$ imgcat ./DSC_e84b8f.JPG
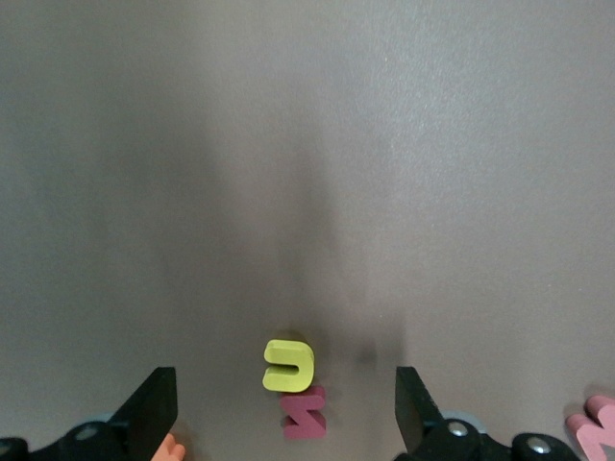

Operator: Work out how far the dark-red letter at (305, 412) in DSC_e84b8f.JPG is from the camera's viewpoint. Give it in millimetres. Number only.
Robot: 184
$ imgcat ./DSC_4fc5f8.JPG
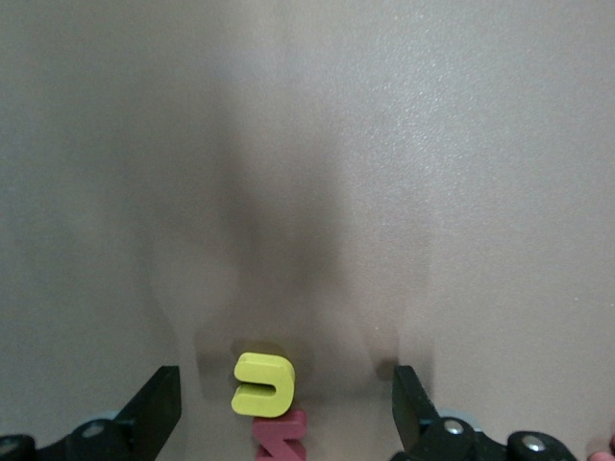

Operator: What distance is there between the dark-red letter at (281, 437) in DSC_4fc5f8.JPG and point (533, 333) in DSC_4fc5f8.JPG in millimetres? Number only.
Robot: 111
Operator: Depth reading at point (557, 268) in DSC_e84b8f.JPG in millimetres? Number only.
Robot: 170
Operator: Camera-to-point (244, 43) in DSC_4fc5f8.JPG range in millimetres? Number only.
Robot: 130
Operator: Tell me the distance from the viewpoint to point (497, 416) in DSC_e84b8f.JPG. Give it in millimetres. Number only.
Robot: 187
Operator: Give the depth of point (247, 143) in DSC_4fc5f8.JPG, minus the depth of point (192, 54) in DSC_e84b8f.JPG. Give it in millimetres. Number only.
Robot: -21
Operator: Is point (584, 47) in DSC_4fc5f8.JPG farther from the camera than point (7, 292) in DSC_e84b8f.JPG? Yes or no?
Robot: No
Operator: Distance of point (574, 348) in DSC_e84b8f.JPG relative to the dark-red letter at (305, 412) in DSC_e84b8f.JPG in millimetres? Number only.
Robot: 134
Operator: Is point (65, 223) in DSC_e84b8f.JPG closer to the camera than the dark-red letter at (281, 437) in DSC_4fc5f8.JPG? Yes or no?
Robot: No
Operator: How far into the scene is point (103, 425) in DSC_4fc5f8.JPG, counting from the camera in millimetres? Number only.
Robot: 106
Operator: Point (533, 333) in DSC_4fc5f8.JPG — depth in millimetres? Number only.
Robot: 148
